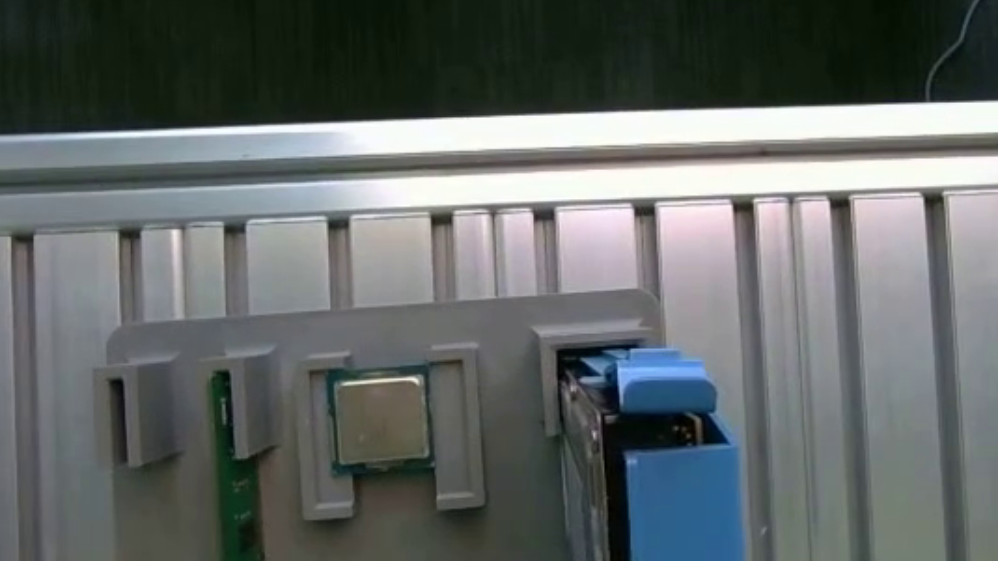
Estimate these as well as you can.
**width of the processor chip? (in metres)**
About 0.033 metres.

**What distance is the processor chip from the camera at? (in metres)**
About 0.260 metres.

